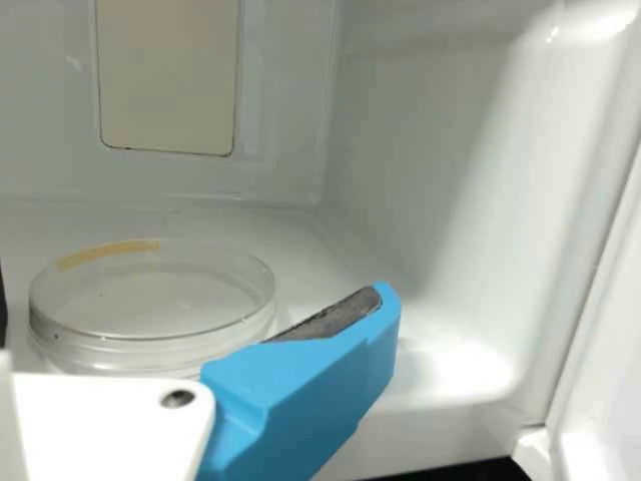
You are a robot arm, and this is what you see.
<question>Please give distance of the surface at (549, 377) from the surface at (427, 171).</question>
<answer>115 mm</answer>
<question>Check if the surface at (549, 377) is closer to camera than the surface at (428, 183). Write 1 for yes and 0 for no.</question>
<answer>1</answer>
<question>Does the camera see the surface at (534, 203) at a greater distance than the surface at (427, 171)? Write 1 for yes and 0 for no.</question>
<answer>0</answer>
<question>For my depth test, please say which of the surface at (610, 156) and the surface at (518, 370) is the farther object.</question>
<answer>the surface at (518, 370)</answer>
<question>So how far away from us is the surface at (563, 106) in this picture?</question>
<answer>158 mm</answer>
